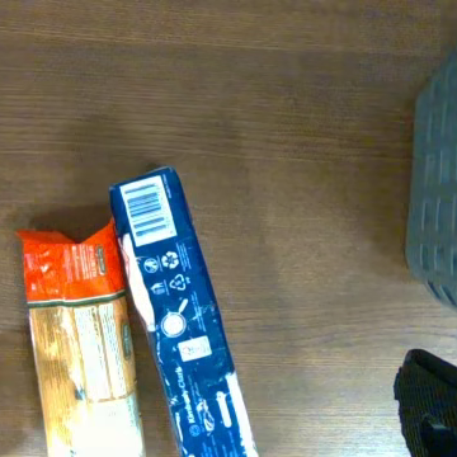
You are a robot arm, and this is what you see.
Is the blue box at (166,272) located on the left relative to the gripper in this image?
Yes
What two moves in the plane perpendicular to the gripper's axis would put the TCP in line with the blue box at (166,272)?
0.022 m left, then 0.086 m down
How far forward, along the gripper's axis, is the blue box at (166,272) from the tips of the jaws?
0.182 m
